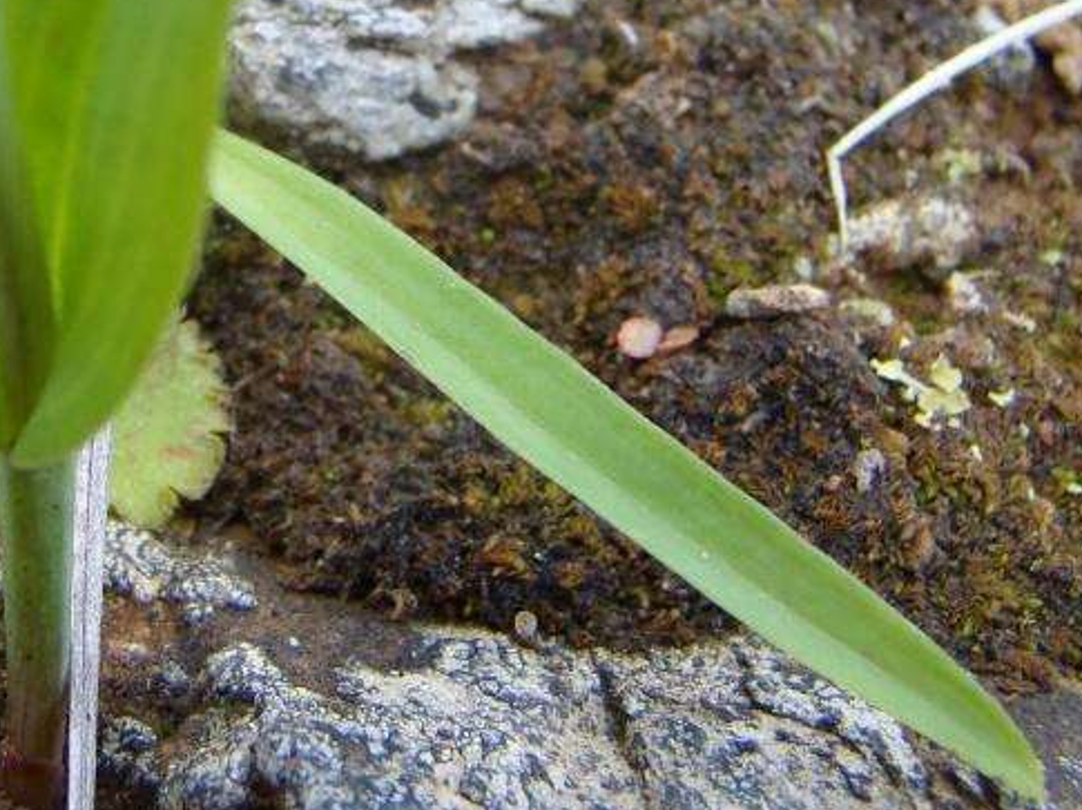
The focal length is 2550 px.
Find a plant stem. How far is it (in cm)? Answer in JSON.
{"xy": [34, 632], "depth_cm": 15.2}
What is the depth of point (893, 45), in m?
0.207
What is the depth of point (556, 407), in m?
0.149
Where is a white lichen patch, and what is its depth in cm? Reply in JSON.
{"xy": [929, 391], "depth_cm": 17.7}
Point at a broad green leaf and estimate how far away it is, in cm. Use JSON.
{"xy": [614, 456], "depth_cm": 14.7}
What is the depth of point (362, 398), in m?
0.181
